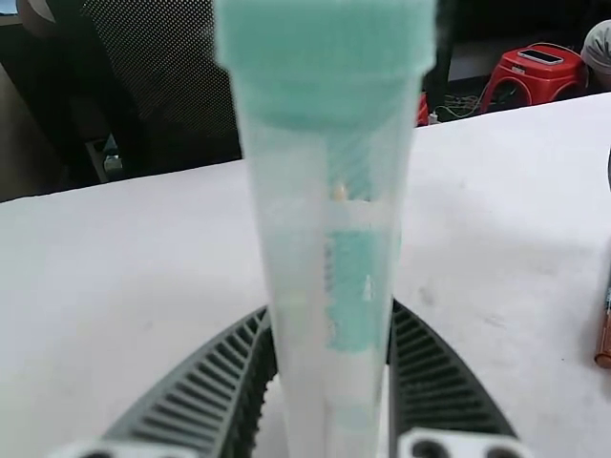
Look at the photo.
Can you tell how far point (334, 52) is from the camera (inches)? About 3.9 inches from the camera.
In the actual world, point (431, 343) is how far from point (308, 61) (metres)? It comes to 0.099 metres.
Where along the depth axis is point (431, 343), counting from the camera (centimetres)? I'd say 14.5 centimetres.
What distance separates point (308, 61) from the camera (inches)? 4.0 inches.
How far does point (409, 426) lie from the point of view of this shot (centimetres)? Roughly 11.2 centimetres from the viewpoint.
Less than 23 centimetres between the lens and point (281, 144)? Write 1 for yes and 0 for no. 1
